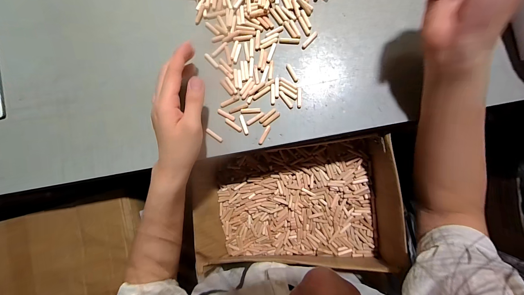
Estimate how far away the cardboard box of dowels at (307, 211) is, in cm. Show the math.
Edges: (192, 219), (403, 201)
Actual size ≈ 39.9 cm
Size in the image = sqrt((403 - 192)^2 + (219 - 201)^2) = 212 px
Focal length ≈ 230 px
Depth = focal length * actual size / size in the image = 230 * 39.9 / 212 = 43.3 cm
